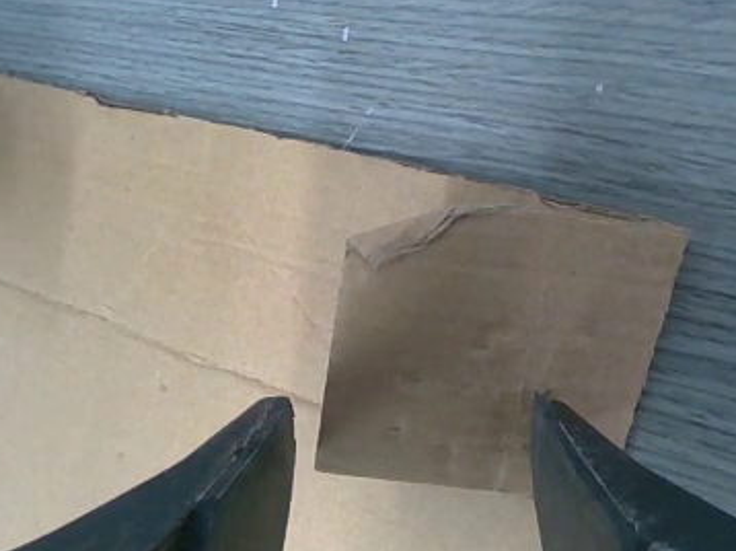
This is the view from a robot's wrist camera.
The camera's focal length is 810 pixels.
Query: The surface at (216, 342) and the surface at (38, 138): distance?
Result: 8.2 cm.
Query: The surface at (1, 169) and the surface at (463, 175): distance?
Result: 14.7 cm.
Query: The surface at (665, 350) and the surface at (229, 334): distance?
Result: 10.5 cm.
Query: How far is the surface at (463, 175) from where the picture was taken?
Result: 16.5 cm.
